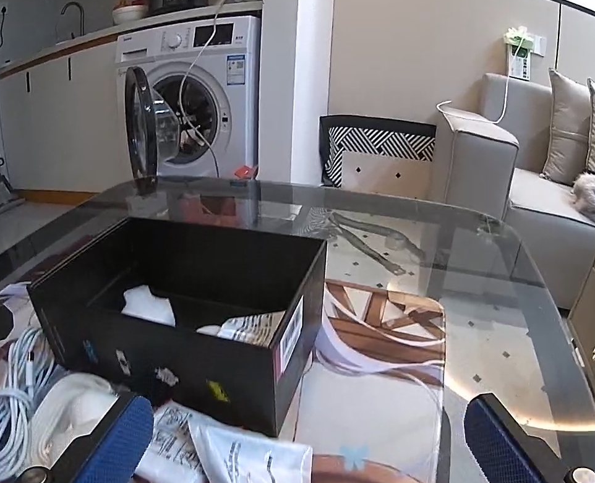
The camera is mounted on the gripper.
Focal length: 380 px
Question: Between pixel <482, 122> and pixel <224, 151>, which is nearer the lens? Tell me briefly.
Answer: It looks like pixel <482, 122> is nearer.

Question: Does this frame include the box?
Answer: Yes

